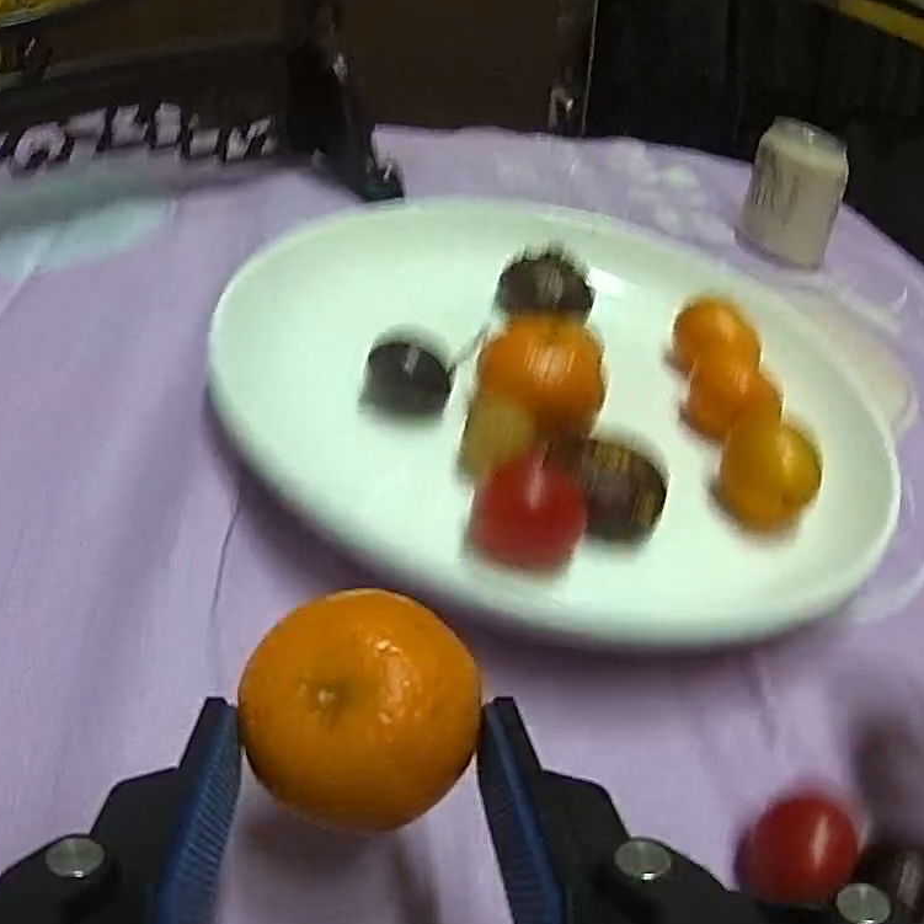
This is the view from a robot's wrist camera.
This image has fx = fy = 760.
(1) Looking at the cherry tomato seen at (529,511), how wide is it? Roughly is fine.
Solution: 3 cm
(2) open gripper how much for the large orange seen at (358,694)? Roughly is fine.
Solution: 4 cm
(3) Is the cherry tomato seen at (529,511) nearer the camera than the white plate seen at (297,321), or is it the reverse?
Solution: the cherry tomato
